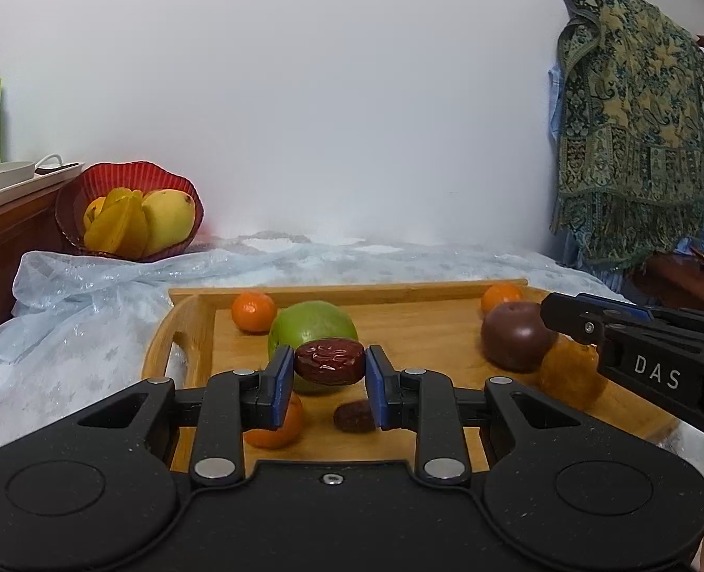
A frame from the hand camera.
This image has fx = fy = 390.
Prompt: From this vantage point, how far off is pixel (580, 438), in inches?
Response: 2.6 inches.

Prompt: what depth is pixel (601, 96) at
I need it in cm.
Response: 62.0 centimeters.

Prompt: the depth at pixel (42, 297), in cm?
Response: 31.4 centimeters.

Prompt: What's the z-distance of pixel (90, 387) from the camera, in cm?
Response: 23.2 centimeters.

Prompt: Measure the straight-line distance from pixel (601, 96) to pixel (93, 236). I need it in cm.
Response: 92.7 centimeters.

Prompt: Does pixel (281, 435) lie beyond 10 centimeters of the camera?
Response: Yep.

